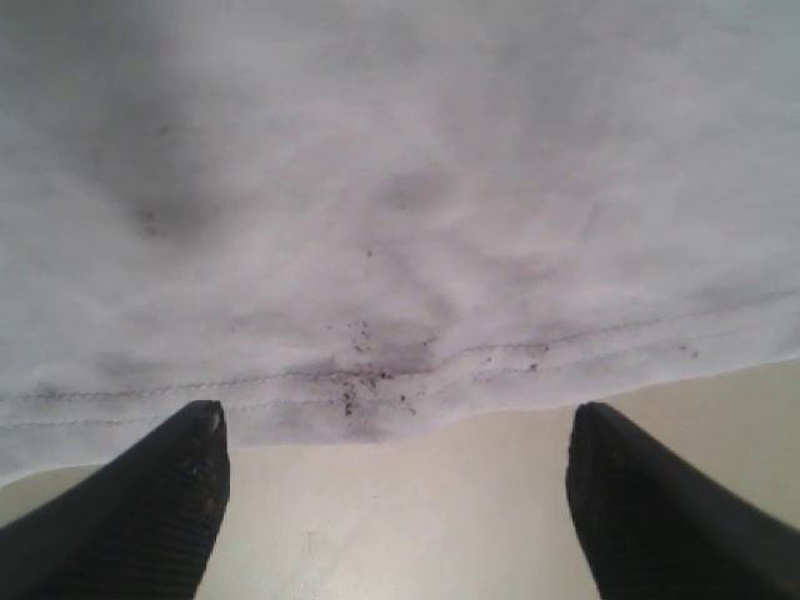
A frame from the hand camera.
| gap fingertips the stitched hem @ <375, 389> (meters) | 0.060 |
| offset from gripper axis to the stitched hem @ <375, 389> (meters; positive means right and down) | (-0.008, 0.020) |
